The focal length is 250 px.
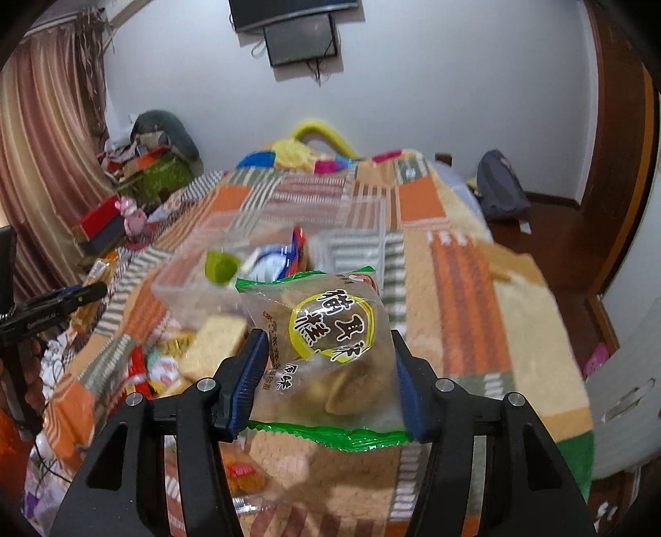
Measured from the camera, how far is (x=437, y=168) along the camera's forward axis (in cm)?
62.5

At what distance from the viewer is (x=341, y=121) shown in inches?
53.59

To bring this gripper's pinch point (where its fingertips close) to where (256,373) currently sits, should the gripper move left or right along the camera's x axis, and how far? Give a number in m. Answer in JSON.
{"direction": "left", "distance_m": 0.026}

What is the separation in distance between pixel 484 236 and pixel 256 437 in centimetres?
51.0

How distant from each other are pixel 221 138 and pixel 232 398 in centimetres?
187.8

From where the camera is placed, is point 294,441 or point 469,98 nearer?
point 294,441

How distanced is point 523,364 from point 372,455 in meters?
0.159

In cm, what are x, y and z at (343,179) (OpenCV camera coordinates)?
(5.6, -25.4, 64.7)

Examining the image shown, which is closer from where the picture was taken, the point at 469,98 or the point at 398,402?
the point at 398,402

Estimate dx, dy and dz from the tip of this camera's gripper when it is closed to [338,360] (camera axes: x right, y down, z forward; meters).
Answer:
(0.004, -0.005, -0.041)

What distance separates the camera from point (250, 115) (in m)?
1.385

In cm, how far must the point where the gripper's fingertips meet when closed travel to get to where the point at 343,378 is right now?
4.4

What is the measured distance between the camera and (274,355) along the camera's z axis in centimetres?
10.1

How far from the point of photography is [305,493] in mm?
133

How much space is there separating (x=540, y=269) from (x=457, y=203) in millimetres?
950

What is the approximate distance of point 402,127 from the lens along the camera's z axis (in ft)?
4.342

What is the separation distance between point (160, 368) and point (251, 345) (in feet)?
0.661

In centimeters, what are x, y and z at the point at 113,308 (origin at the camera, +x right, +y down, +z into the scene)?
(-47.9, 7.9, 43.5)

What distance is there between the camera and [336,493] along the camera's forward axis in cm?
13.1

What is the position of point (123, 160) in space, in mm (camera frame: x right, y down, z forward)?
(-1423, -809, 1266)

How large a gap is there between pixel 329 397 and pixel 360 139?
162.6 cm

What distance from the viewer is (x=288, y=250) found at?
24.5cm

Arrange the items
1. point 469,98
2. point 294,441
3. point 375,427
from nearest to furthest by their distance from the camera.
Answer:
1. point 375,427
2. point 294,441
3. point 469,98

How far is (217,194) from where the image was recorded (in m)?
0.720

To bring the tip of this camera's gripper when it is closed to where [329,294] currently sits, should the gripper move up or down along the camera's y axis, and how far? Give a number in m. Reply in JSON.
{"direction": "up", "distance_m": 0.028}

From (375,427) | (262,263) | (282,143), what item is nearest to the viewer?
(375,427)

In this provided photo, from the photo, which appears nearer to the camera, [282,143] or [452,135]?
[282,143]
